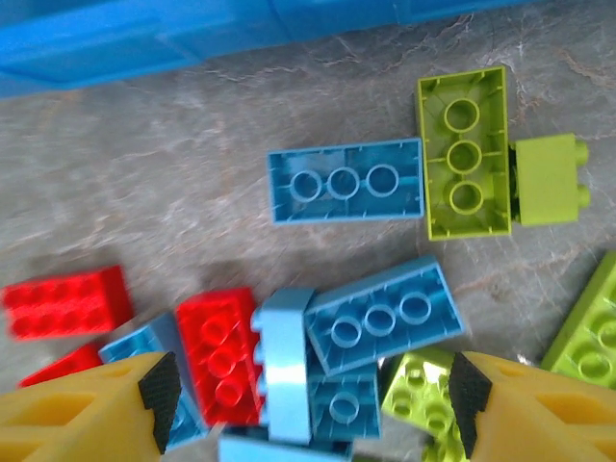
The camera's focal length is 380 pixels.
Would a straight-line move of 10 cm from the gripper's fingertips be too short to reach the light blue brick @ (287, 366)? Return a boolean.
false
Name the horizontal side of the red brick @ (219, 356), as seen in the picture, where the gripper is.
right
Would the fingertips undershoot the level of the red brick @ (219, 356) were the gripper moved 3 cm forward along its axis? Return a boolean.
true
